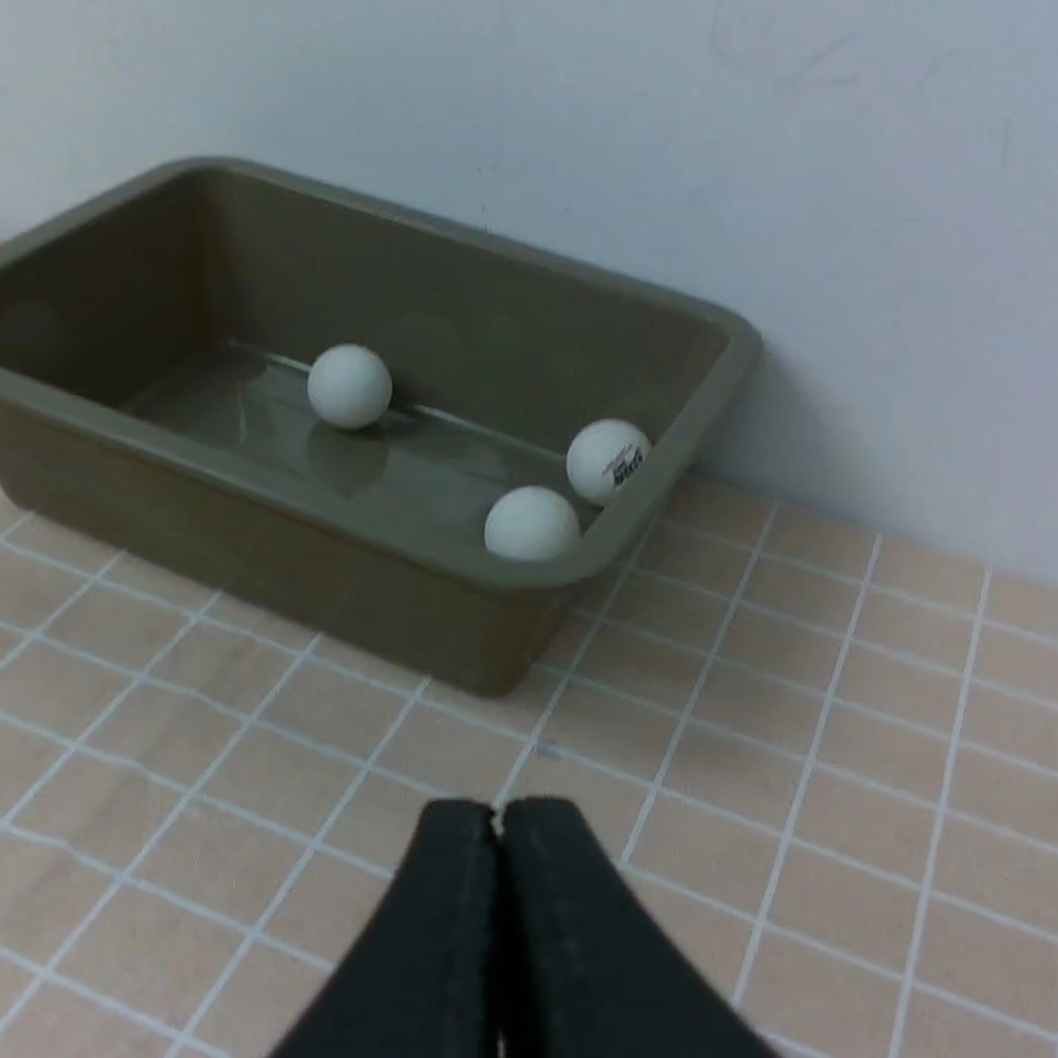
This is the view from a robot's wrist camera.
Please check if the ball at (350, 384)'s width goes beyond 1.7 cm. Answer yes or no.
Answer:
Yes.
